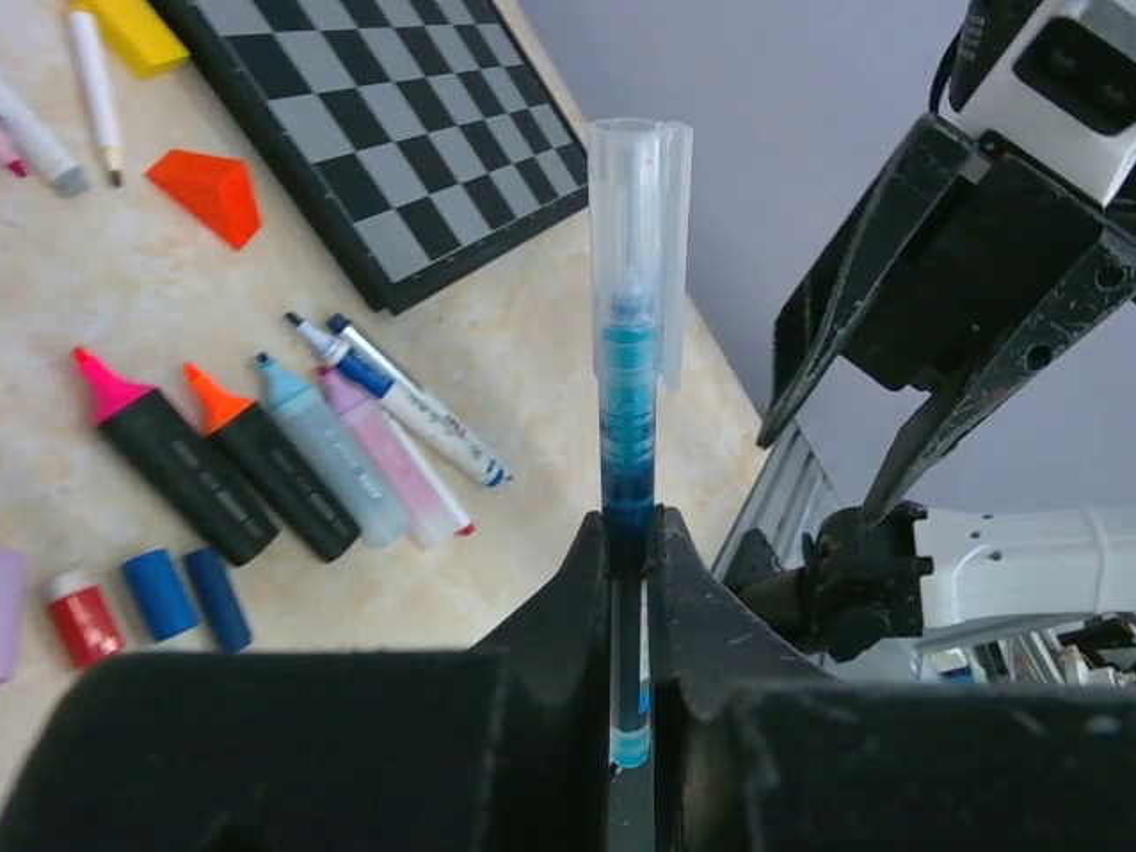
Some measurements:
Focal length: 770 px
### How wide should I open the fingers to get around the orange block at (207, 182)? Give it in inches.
1.2

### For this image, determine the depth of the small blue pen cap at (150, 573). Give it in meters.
0.267

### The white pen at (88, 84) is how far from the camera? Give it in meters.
0.327

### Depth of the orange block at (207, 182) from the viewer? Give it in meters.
0.342

